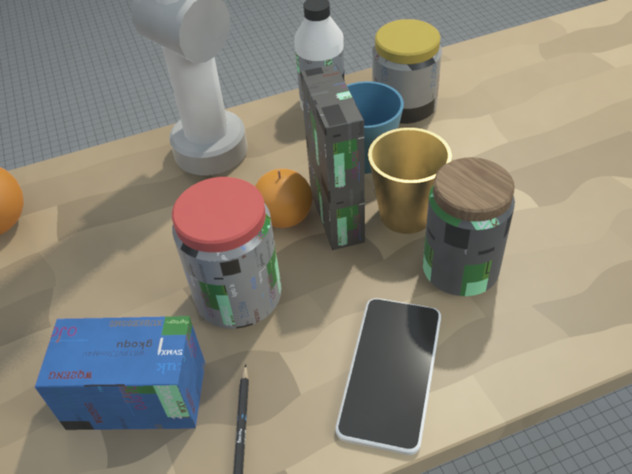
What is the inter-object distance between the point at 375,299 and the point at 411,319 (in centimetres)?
4.0

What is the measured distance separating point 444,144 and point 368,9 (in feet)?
5.849

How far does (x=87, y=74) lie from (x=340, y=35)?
158.4 centimetres

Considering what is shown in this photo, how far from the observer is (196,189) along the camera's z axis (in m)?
0.600

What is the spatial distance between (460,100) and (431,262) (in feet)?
0.989

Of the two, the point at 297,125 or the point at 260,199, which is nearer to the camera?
the point at 260,199

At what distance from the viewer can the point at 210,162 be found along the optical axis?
77.7cm

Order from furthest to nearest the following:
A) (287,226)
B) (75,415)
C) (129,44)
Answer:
(129,44) → (287,226) → (75,415)

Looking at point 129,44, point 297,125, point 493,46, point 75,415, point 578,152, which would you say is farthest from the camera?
point 129,44

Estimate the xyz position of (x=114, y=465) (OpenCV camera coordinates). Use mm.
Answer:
(-167, 190, 566)

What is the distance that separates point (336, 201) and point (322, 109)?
0.315 ft

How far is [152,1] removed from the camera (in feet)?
2.187

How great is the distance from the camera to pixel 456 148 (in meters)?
0.804

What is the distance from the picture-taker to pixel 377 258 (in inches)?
27.49

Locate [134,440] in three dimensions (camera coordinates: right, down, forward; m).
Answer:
(-0.154, 0.173, 0.580)

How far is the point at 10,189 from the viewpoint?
0.721 metres

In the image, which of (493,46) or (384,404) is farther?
(493,46)

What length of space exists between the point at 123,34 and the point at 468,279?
6.530ft

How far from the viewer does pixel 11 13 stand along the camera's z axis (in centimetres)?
245.0

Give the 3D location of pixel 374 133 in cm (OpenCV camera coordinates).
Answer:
(6.2, -11.0, 72.6)

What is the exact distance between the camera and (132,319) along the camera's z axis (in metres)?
0.572

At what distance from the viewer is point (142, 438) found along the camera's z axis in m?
0.581
